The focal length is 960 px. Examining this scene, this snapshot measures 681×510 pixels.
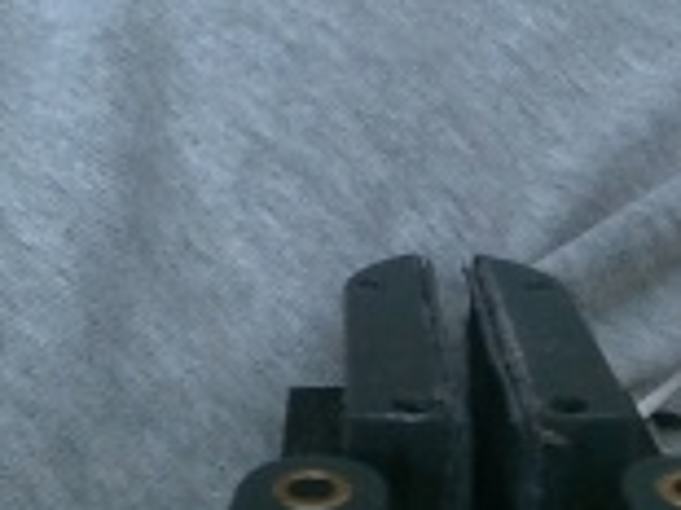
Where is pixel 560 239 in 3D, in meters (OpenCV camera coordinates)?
(0.029, -0.002, 0.123)

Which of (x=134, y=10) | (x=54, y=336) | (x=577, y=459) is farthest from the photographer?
(x=134, y=10)

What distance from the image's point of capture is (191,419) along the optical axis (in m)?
0.107

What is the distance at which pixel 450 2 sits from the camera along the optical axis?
149mm

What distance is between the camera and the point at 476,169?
0.129 meters

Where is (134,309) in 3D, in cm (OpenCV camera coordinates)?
(-2.5, 0.7, 11.6)

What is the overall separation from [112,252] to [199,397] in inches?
0.94

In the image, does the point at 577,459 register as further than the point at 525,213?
No

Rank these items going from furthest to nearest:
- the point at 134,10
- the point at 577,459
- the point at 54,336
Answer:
the point at 134,10 > the point at 54,336 > the point at 577,459

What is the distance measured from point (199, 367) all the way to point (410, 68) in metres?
0.056

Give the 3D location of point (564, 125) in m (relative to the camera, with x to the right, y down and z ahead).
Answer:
(0.032, -0.018, 0.135)

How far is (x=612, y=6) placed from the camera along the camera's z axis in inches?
5.91

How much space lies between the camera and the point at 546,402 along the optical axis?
7.7 cm

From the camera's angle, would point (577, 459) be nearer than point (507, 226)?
Yes

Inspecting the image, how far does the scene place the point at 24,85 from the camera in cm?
13.7

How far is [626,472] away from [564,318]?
0.074ft

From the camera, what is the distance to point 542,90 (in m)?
0.138

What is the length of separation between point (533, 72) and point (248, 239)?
0.050 m

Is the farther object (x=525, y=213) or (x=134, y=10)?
(x=134, y=10)

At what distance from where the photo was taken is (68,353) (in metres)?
0.111

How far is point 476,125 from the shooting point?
5.25 inches

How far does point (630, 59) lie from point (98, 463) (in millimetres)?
96

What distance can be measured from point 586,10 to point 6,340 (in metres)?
0.099
